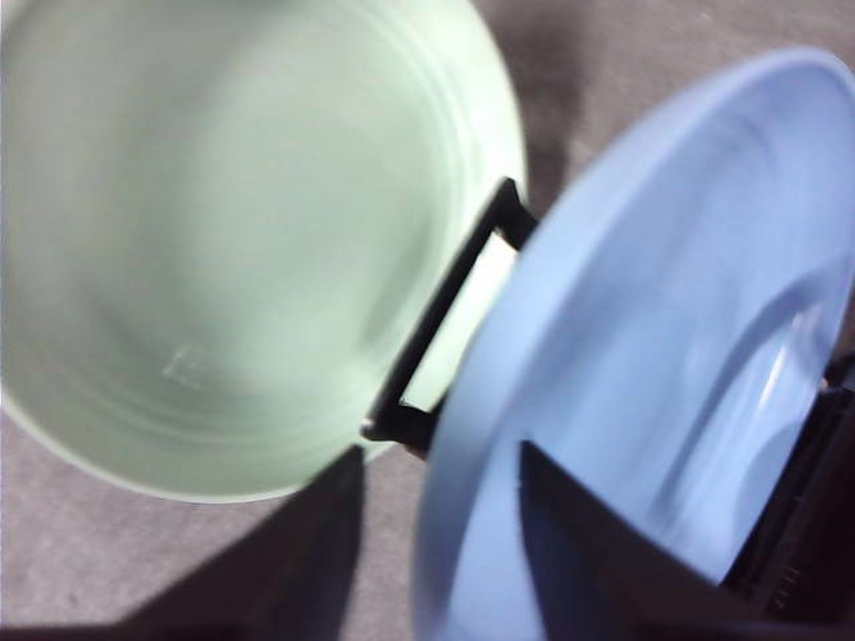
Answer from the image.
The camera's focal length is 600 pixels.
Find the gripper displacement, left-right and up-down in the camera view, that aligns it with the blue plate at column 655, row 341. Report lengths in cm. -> right 6.3, up 0.1
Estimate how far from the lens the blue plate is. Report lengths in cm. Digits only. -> 17.9
